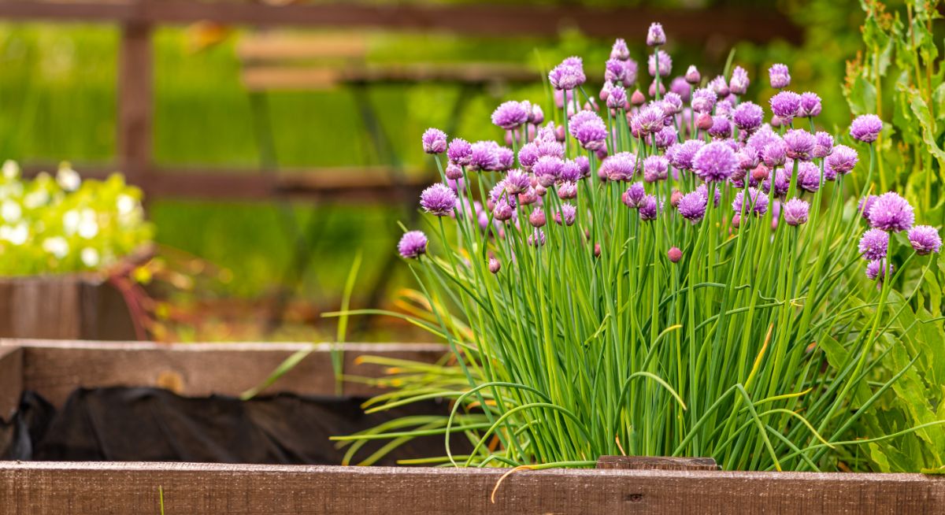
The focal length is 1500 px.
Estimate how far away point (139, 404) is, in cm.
131.9
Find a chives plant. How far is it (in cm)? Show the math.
Location: (653, 279)
Edges: (416, 302), (936, 246)
Size in the image = √((936 - 416)² + (302 - 246)²) = 523 px
Real size ≈ 40.0 cm
Depth = focal length · real size / size in the image = 1500 · 40.0 / 523 = 114.7 cm
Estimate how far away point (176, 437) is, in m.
1.31
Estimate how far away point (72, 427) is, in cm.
130.4
